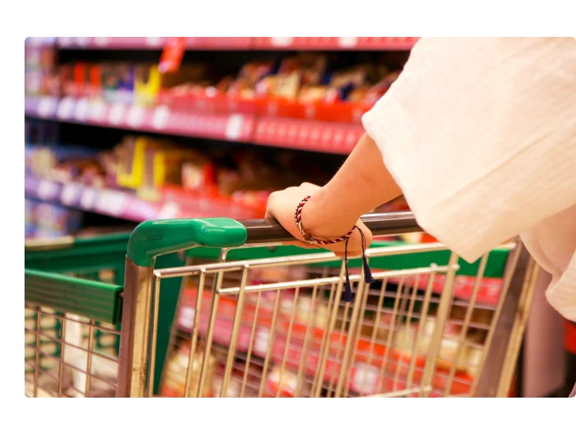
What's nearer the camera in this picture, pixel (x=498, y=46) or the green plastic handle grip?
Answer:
Pixel (x=498, y=46).
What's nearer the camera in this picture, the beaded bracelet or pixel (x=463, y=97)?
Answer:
Pixel (x=463, y=97).
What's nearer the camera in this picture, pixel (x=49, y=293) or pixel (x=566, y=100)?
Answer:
Pixel (x=566, y=100).
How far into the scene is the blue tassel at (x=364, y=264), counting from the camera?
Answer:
Approx. 1187 mm.
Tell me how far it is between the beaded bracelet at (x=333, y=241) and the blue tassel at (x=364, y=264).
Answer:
Approx. 49 mm.
